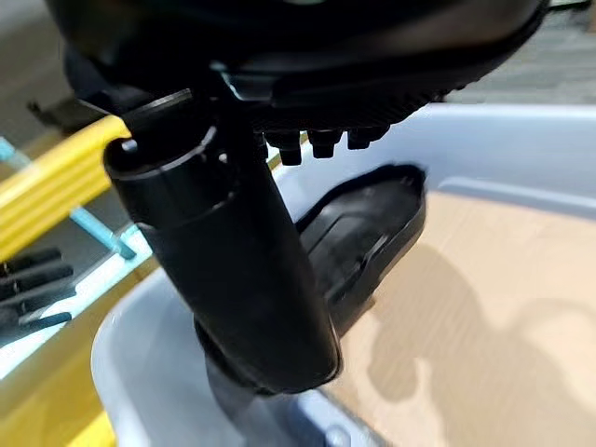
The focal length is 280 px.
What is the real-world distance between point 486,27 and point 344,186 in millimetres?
333

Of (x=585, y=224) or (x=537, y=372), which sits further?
(x=585, y=224)

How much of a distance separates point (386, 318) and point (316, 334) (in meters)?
0.207

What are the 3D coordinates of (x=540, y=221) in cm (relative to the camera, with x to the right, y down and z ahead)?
(23.7, -0.9, 27.3)

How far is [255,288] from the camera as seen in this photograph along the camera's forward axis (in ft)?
0.229

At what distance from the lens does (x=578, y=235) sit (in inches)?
9.85

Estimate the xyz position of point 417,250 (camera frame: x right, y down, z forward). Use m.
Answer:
(0.133, 0.022, 0.309)

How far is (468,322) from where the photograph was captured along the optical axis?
0.795 ft

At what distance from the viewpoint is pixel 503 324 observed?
0.760 feet

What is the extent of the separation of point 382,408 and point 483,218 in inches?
8.55

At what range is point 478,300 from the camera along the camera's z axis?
0.827 feet

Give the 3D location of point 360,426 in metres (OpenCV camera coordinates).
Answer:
(0.051, 0.153, 0.221)

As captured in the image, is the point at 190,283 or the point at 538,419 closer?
the point at 190,283

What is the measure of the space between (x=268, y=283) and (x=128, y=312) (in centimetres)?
26.8

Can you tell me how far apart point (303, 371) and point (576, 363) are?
0.228 meters

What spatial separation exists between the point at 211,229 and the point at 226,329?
3.2 centimetres

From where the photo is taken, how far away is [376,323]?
270 millimetres

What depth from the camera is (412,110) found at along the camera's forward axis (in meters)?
0.063

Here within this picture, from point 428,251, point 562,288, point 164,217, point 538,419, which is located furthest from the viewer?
point 428,251

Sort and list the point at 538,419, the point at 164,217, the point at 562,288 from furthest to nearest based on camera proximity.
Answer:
the point at 562,288 > the point at 538,419 > the point at 164,217

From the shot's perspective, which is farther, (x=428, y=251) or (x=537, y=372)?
(x=428, y=251)

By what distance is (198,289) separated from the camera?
0.223ft

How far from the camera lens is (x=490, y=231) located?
29.0 cm
